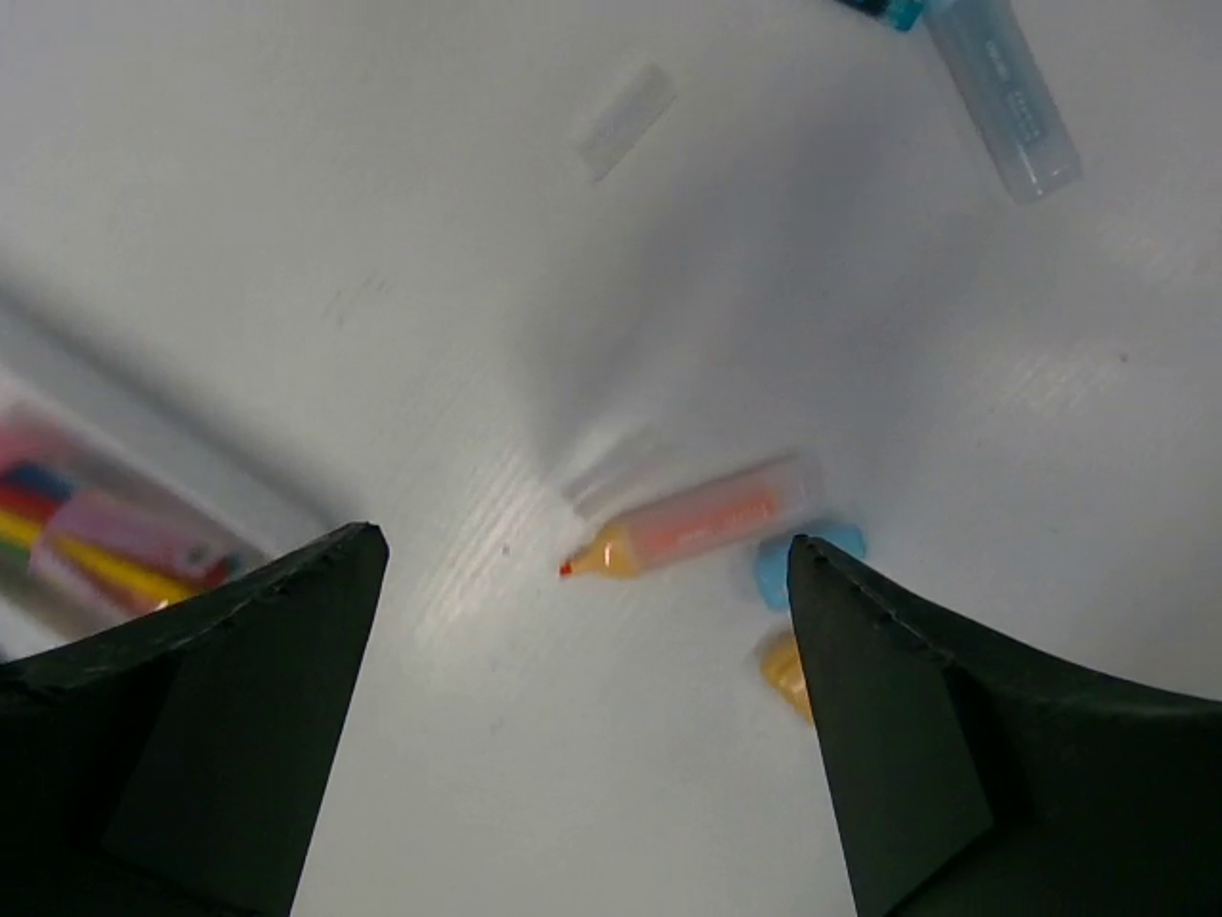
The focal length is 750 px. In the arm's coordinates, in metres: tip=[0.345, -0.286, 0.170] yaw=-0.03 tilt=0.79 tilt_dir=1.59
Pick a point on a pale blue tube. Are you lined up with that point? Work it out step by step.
Pale blue tube: at (978, 37)
Where the gripper would land if lowered straight down: (617, 474)
Offset right in the picture ≈ 0.124 m
Offset up in the picture ≈ 0.155 m
Picture right, in the arm's axes = (cos(yaw), sin(yaw)) = (cos(-0.03), sin(-0.03)) = (1.000, -0.030)
Picture up, in the arm's axes = (-sin(yaw), cos(yaw)) = (0.030, 1.000)
Move = offset right × picture right + offset up × picture up = 0.124 × (1.000, -0.030) + 0.155 × (0.030, 1.000) = (0.129, 0.151) m
Target = tip + move = (0.345, -0.286) + (0.129, 0.151) = (0.474, -0.135) m
Distance to move = √(0.129² + 0.151²) = 0.199 m
Lined up (within 0.02 m)? 0.199 ≥ 0.02, so no
